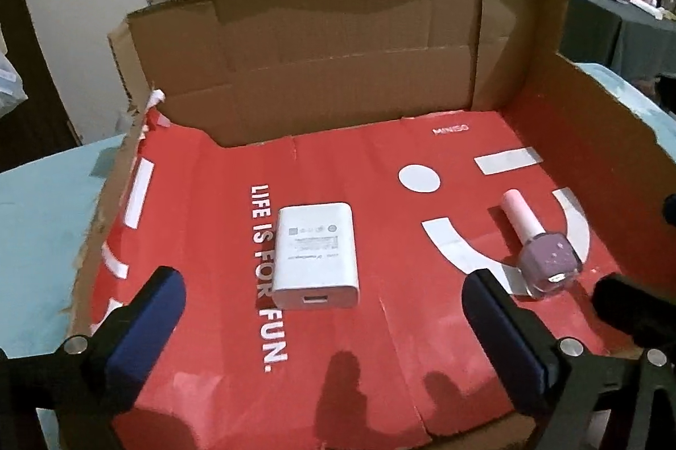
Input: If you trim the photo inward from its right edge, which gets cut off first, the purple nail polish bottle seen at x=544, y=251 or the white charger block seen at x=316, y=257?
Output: the purple nail polish bottle
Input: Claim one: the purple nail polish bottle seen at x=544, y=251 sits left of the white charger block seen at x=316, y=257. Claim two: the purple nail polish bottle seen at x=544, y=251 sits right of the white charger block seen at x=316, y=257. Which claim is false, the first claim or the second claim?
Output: the first claim
